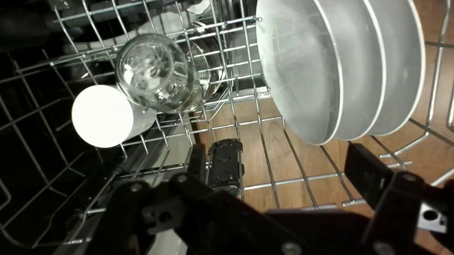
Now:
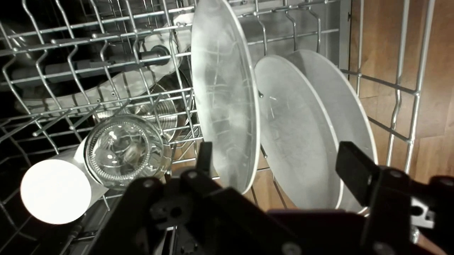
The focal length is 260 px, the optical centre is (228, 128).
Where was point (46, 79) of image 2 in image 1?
[92, 16]
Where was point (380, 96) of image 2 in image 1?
hidden
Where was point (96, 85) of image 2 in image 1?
[135, 28]
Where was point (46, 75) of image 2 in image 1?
[92, 12]
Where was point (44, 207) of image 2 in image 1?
[93, 131]
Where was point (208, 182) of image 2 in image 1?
on the gripper
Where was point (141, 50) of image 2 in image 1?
out of view
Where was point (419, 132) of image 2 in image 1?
out of view
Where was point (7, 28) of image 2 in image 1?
out of view
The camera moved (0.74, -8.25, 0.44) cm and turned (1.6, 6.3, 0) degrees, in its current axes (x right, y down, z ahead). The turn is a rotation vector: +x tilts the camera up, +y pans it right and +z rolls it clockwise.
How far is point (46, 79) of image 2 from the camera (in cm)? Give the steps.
Same point in image 1: (92, 16)
Lens distortion: small
Corrected for the turn = (92, 16) rotated by (-1.6, -6.3, 0) degrees = (55, 17)
Disparity in y = 17 - 79 = -62 px
Pixels from centre = 17 - 128 = -111 px
Depth = (focal length × move down - pixels from centre × move ahead) / disparity = (260 × (-8.25) - (-111) × 0.44) / (-62) = (-2145 - (-48.84)) / (-62) = -2096.16 / (-62) = 33.8 cm
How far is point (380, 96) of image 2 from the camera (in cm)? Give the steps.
Same point in image 1: hidden, so can't triangulate
Estimated depth ≈ 103.5 cm
